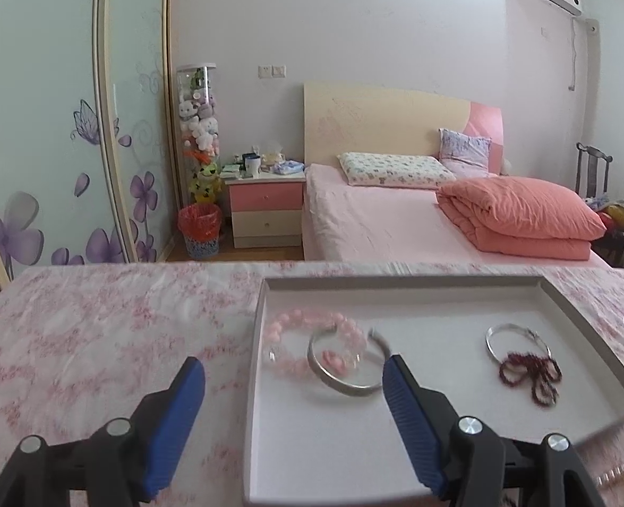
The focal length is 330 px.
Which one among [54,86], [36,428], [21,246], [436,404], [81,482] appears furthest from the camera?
[54,86]

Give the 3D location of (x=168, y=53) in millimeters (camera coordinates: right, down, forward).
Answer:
(-912, -1339, 1701)

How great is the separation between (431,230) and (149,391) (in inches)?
49.13

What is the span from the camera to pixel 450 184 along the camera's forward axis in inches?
56.21

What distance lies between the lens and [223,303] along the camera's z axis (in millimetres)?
316

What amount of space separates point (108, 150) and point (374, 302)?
1.390m

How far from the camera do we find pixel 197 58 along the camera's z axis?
1.776 m

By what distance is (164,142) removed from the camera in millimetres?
1855

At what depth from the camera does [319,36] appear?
1.790 meters

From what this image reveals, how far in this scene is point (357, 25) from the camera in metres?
1.764

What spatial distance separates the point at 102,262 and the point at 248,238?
0.953 metres

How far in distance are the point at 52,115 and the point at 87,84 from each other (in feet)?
0.917

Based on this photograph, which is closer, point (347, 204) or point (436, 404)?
point (436, 404)

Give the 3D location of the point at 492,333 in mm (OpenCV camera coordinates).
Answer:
(177, 73, 276)

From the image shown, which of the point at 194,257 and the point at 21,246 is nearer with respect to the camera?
the point at 21,246

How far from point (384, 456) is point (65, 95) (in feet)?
4.466

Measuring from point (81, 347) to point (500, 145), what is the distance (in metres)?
2.608

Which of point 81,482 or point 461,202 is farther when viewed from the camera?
point 461,202

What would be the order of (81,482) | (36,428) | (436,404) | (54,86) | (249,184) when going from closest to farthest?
1. (81,482)
2. (436,404)
3. (36,428)
4. (54,86)
5. (249,184)

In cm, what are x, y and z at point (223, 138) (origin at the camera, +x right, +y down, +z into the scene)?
(-57.8, -78.1, 203.9)

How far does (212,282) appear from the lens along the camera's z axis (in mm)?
352

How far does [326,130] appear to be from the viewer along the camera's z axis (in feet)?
6.577

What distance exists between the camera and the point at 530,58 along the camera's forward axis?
1.840 m
